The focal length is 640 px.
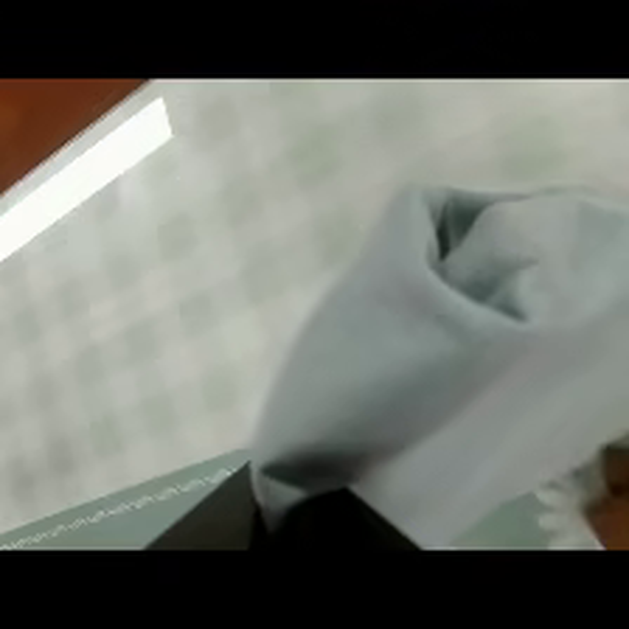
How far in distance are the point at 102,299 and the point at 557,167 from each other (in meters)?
0.45

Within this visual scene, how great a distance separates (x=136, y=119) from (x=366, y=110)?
10.05 inches

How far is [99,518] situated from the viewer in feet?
2.30

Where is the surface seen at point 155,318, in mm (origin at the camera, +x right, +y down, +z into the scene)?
(-119, -31, 653)

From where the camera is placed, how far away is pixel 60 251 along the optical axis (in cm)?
71.8

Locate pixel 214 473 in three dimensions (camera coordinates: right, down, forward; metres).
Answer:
(-0.056, 0.120, 0.623)

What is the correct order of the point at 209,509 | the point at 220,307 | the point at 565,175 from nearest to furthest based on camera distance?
the point at 209,509 < the point at 565,175 < the point at 220,307

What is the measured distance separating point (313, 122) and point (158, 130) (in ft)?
0.57

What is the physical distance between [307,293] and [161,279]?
16.5cm

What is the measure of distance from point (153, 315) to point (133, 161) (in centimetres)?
16.2

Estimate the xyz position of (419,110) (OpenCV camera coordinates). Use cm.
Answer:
(11.7, -19.0, 51.2)

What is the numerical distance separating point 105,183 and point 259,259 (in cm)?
21.3

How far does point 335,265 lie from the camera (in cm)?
55.2

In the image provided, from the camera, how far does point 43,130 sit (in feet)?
2.39

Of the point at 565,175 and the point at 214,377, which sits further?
the point at 214,377

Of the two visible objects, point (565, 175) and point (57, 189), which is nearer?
point (565, 175)

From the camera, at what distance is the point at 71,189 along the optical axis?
708 millimetres

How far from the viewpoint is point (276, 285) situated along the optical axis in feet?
1.91

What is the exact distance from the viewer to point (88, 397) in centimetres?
70.4

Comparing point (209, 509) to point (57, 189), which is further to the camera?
point (57, 189)

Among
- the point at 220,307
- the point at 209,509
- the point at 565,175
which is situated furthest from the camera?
the point at 220,307

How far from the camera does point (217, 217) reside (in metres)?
0.61

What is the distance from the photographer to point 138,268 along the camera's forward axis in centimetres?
66.1
